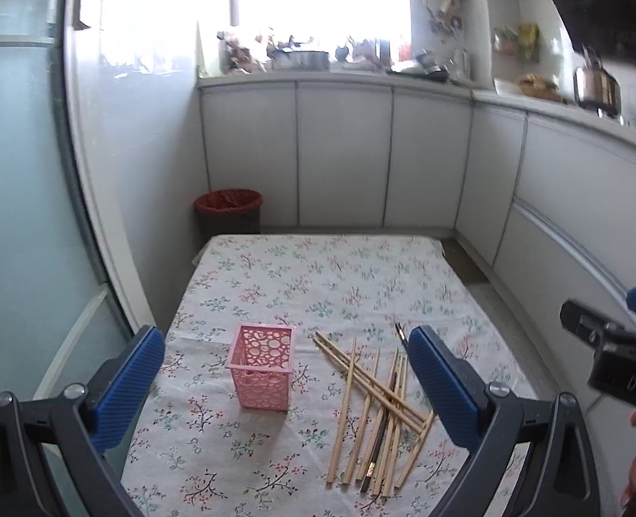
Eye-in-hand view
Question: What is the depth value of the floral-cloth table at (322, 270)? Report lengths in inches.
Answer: around 25.4 inches

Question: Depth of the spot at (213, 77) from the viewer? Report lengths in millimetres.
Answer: around 948 millimetres

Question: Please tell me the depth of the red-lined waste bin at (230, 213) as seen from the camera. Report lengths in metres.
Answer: around 0.970 metres

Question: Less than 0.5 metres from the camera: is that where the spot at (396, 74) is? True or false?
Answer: false

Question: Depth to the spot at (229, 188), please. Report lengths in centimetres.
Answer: around 122.3 centimetres

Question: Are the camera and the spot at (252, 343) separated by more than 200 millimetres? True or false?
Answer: true

